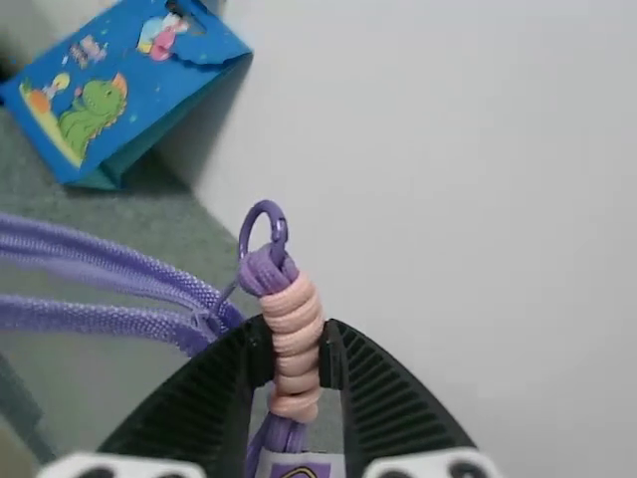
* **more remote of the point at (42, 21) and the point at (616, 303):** The point at (42, 21)
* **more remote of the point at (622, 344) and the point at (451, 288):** The point at (451, 288)
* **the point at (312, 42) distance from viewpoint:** 18 inches
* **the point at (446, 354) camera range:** 18 inches
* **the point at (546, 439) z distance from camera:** 16 inches
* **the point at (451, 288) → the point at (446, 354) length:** 3 inches
